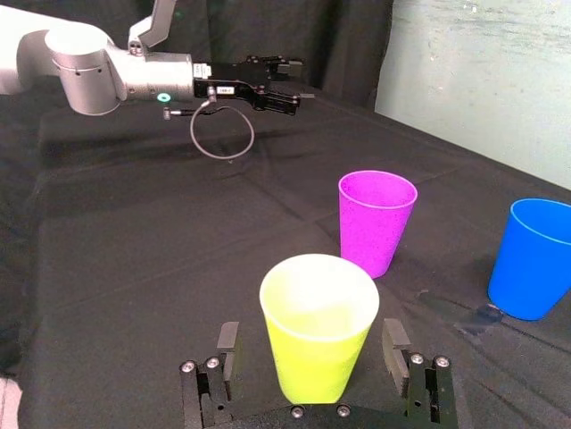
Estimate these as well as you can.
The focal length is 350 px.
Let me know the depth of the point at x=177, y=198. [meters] 0.426 meters.
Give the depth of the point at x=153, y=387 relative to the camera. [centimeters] 22.9 centimeters.
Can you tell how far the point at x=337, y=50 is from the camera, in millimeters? 916 millimeters.
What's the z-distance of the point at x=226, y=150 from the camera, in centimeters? 54.6 centimeters.
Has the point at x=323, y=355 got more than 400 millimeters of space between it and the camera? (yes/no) No.
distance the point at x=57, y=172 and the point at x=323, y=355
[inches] 18.8 inches.
